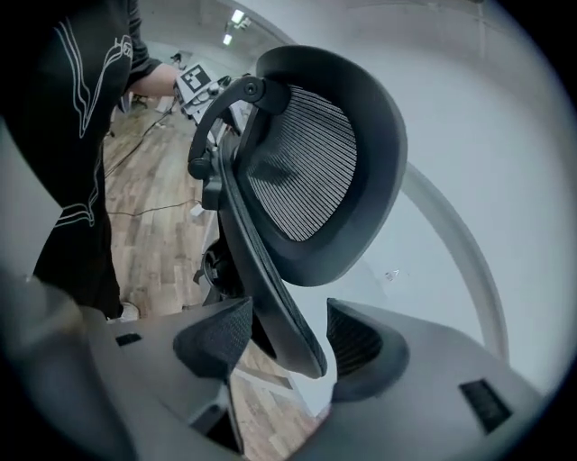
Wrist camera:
Of the two, the point at (189, 196) and the point at (402, 235), which is closest to the camera?
the point at (402, 235)
Judging from the image, how far is the point at (178, 213) from the point at (411, 262)?
73.4 inches
Which of the point at (178, 213) or the point at (411, 262) is the shorter distance from the camera?
the point at (411, 262)
Need depth of the point at (390, 224) from the camera.
30.6 inches
